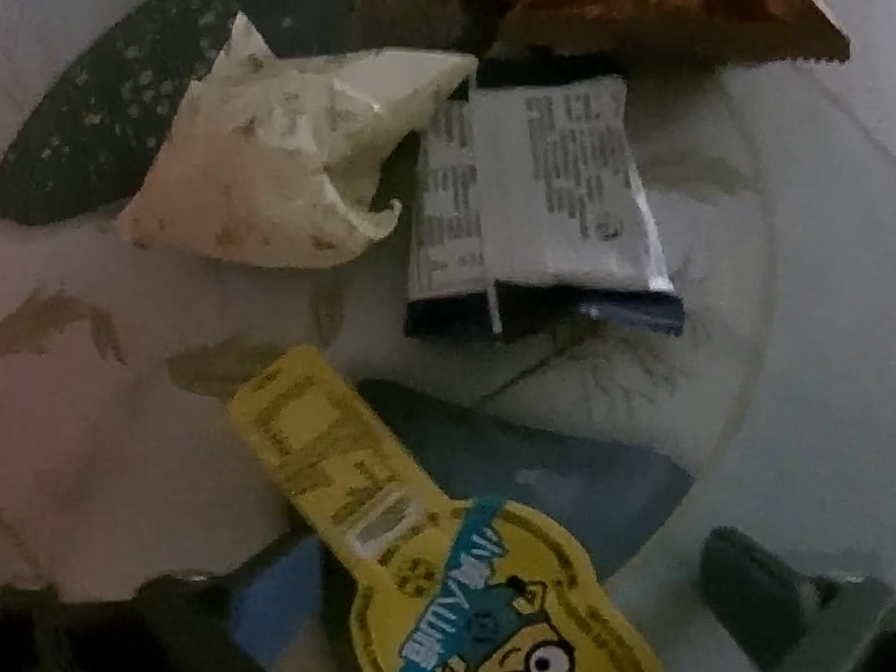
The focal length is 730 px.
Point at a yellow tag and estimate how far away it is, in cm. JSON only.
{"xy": [484, 625], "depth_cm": 13.0}
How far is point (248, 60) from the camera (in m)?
0.171
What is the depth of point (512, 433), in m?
0.168
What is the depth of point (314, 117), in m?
0.150
